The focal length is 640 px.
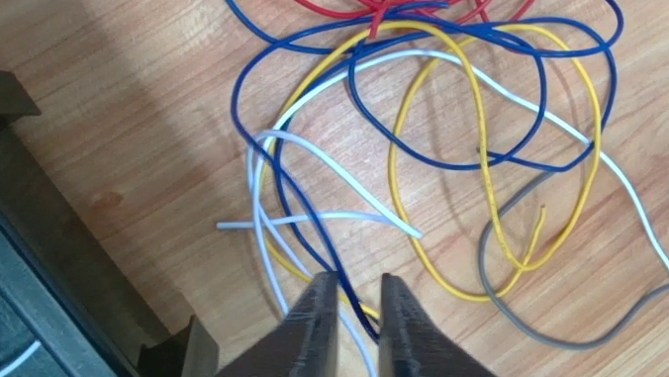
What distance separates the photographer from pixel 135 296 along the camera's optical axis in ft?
0.675

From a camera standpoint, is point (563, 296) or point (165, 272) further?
point (563, 296)

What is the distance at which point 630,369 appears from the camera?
0.251 m

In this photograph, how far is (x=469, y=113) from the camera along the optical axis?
221mm

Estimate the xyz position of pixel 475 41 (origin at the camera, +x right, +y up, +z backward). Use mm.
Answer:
(48, 50, -218)

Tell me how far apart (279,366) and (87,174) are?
0.135 m

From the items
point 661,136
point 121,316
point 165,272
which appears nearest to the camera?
point 121,316

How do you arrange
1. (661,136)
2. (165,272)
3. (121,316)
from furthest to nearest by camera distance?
(661,136) → (165,272) → (121,316)

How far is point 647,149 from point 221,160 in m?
0.156

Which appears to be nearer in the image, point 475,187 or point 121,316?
point 121,316

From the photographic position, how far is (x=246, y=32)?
0.668 ft

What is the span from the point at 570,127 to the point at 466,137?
0.128 ft

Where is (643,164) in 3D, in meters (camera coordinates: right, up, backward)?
(0.116, 0.009, -0.237)

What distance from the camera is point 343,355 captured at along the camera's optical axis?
0.744 ft

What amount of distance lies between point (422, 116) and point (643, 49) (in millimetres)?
87

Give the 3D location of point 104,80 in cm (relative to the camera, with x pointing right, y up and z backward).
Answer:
(-6.9, 3.3, -19.8)

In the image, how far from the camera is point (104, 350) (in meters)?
0.129

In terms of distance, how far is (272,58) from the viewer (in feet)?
0.676

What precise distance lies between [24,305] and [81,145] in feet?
0.279

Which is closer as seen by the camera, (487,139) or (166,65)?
(166,65)

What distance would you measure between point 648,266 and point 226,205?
163 mm

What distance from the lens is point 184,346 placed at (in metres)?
0.187

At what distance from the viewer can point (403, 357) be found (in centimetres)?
9.3
